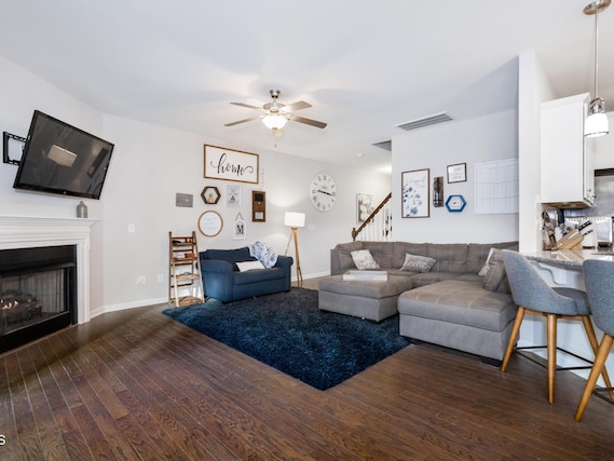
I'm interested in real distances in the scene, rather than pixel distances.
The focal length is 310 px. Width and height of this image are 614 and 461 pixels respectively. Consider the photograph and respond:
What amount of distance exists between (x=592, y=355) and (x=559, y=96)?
3.14m

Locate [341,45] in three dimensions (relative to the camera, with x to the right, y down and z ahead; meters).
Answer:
(0.30, -1.57, 2.65)

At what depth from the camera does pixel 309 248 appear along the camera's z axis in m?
6.86

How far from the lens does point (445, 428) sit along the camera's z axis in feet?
5.50

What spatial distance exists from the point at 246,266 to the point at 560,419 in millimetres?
3983

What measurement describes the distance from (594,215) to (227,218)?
5096 millimetres

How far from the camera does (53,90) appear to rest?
3.43 metres

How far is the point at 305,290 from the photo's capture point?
525 centimetres

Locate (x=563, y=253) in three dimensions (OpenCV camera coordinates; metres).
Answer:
(2.07, 0.18, 2.46)

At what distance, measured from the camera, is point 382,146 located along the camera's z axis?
5.97m

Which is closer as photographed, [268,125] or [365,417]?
[365,417]

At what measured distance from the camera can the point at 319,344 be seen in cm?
287

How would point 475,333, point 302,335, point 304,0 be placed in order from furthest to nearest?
point 302,335
point 475,333
point 304,0

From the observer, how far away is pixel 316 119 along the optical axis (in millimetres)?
4439

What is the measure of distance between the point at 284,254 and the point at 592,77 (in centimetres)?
517

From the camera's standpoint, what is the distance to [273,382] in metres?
2.22

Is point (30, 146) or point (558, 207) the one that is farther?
point (558, 207)

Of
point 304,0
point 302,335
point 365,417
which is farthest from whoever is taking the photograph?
point 302,335

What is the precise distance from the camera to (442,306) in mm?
2664

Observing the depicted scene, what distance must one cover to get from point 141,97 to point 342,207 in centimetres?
486

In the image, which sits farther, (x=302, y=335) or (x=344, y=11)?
(x=302, y=335)

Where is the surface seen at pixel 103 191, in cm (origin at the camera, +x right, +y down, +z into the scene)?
(-268, -51, 418)

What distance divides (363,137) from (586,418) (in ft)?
14.9
